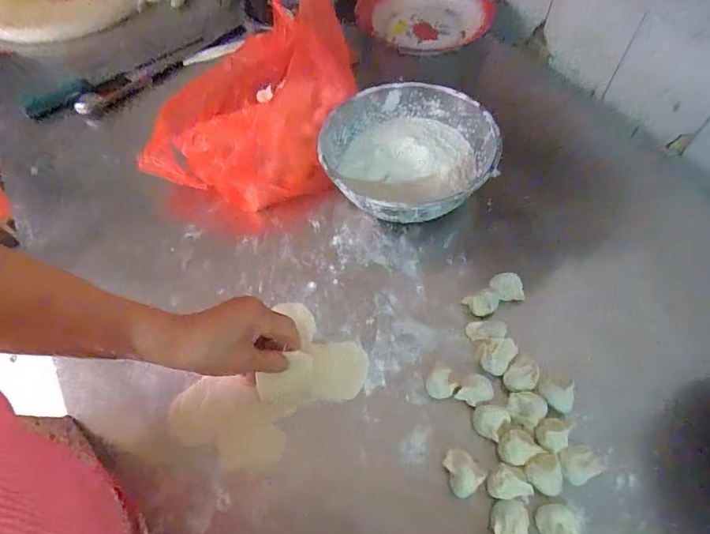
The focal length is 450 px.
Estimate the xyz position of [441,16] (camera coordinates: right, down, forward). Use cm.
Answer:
(15.6, -45.1, 81.2)

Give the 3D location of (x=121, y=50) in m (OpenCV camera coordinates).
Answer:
(-0.422, -0.389, 0.812)

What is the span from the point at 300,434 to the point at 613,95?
74.2 cm

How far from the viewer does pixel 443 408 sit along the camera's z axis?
1.543ft

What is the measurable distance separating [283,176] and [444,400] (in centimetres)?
34.6

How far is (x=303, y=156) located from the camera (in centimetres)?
62.7

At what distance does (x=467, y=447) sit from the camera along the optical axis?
0.448 m

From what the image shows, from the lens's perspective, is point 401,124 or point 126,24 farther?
point 126,24

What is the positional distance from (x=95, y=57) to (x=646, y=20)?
0.907 m

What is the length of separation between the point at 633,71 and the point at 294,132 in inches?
21.56

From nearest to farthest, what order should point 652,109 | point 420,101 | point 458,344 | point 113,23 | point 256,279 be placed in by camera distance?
point 458,344 → point 256,279 → point 420,101 → point 652,109 → point 113,23

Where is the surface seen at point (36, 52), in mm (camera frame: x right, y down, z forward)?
(-601, -404, 850)

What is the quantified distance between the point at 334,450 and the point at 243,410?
0.102 m

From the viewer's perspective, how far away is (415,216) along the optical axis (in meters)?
0.547

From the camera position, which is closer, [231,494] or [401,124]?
[231,494]

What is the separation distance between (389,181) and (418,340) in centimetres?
22.7

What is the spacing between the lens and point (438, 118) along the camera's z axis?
64.7 centimetres

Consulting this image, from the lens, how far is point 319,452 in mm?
458

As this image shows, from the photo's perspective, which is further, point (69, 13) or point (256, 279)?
point (69, 13)

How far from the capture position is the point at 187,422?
45.1 centimetres

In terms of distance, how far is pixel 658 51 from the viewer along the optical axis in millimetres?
663

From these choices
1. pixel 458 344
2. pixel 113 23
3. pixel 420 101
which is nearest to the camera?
pixel 458 344

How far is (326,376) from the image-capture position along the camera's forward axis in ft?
1.626
